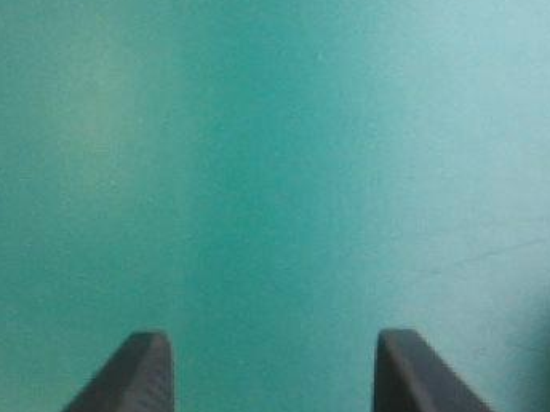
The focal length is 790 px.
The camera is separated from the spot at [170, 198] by 403mm.
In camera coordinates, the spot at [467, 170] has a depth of 390mm.
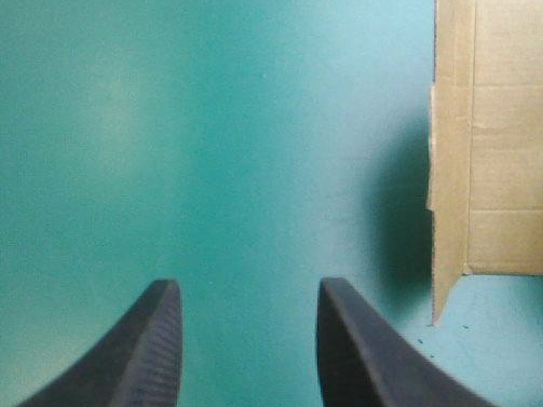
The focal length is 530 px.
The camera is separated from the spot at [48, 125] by 412mm.
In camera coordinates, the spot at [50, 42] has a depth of 438mm.
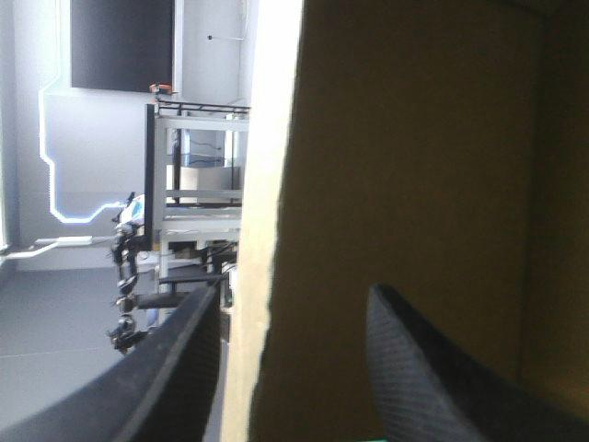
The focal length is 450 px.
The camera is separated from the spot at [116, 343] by 2509mm.
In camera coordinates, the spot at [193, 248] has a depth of 3130mm.
